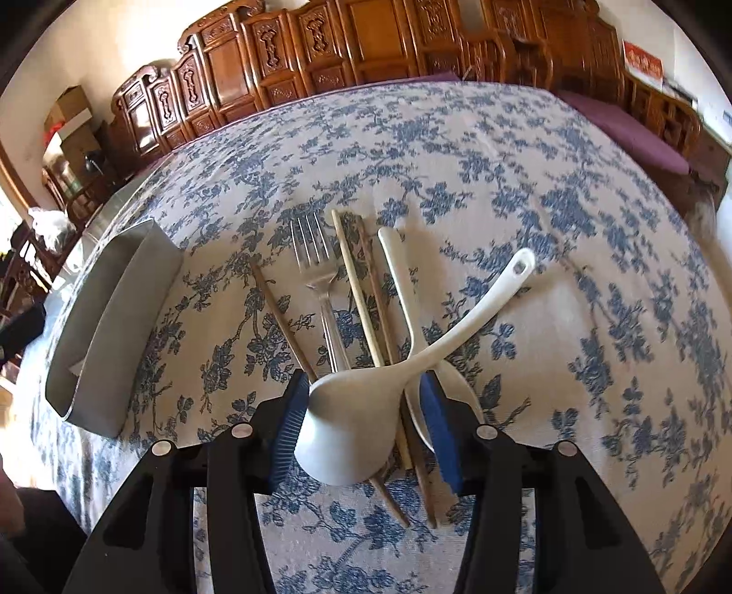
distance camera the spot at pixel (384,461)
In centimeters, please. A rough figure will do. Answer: 12 centimeters
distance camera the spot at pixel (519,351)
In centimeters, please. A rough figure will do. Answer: 13 centimeters
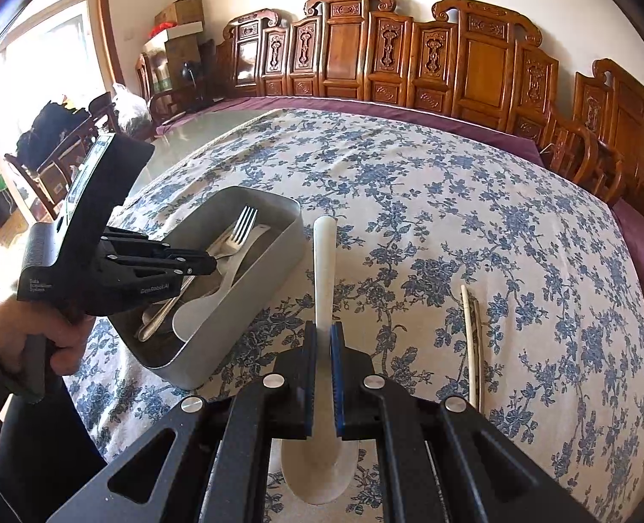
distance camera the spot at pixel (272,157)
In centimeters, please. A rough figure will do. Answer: 46 centimeters
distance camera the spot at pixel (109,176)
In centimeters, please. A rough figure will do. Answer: 10 centimeters
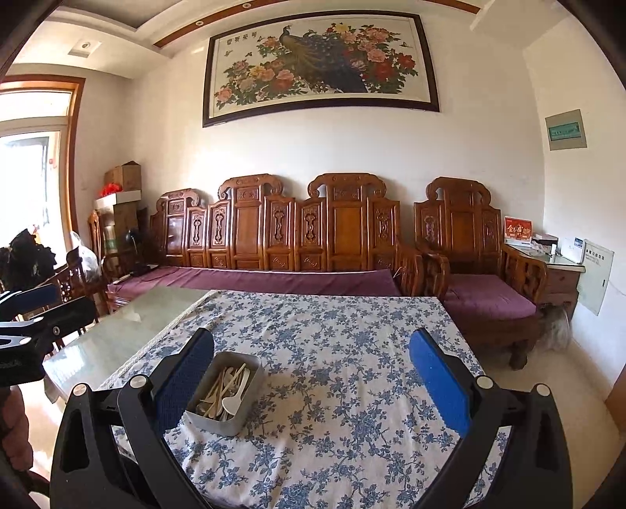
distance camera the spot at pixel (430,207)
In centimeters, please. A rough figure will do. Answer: 145 centimeters
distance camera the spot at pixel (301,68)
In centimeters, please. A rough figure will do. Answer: 135 centimeters
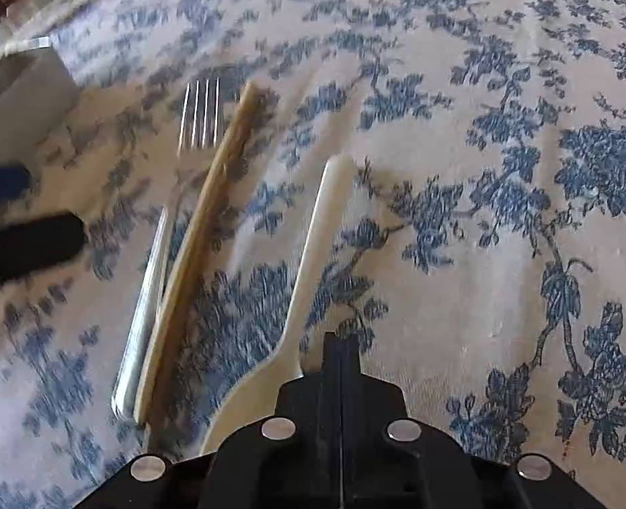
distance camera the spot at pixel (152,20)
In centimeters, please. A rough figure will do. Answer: 34 centimeters
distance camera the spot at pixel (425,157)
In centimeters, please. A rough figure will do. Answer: 19 centimeters
